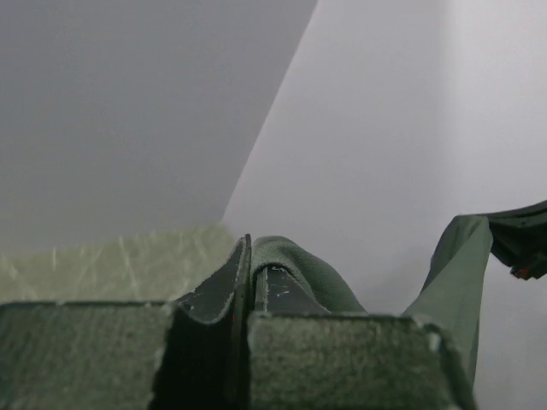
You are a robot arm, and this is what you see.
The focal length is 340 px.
Is it the case that the spot at (264, 121) is closer to the camera than the spot at (463, 166)? Yes or no? Answer: No.
Tell me how far it is between the spot at (308, 30) and the spot at (463, 166). Use cm. Number only. Answer: 51.6
distance camera the spot at (114, 138)
Use cm. Number only. Answer: 68.5
farther from camera: the spot at (36, 75) or the spot at (308, 30)? Answer: spot at (308, 30)
How far does the camera sit from the spot at (235, 213), in cm? Number only. Answer: 108.7
